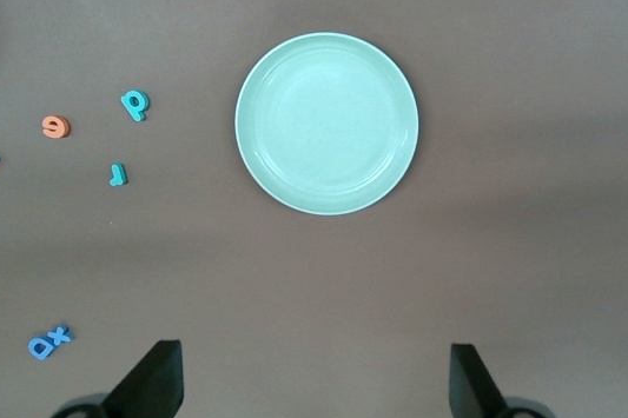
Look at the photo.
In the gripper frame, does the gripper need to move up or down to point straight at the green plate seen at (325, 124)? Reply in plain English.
In the gripper's frame, pointing straight at the green plate seen at (325, 124) requires the gripper to move up.

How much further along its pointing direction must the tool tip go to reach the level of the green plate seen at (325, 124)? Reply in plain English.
Counting only the direction the gripper points, the green plate seen at (325, 124) is ahead of the jaw tips by 36.2 cm.

